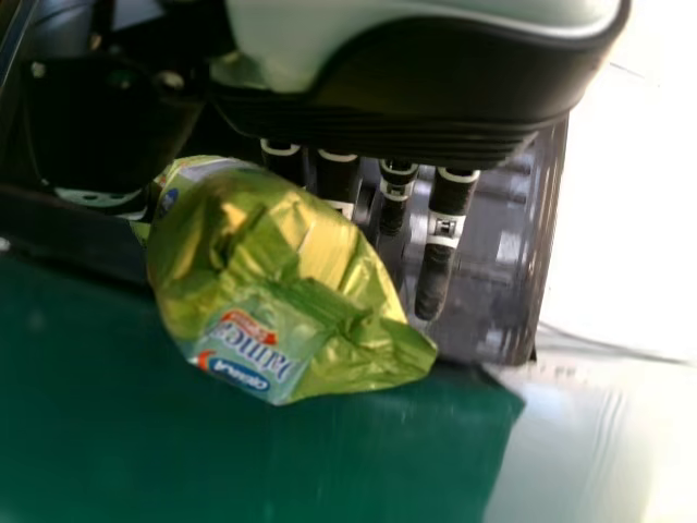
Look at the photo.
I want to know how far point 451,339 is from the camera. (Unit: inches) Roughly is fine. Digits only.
8
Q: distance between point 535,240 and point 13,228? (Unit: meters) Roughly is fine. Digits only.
0.37
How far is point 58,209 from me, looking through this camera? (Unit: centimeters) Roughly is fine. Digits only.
24
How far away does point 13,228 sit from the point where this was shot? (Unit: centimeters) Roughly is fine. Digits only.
23
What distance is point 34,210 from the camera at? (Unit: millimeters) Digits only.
236
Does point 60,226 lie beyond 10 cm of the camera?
yes
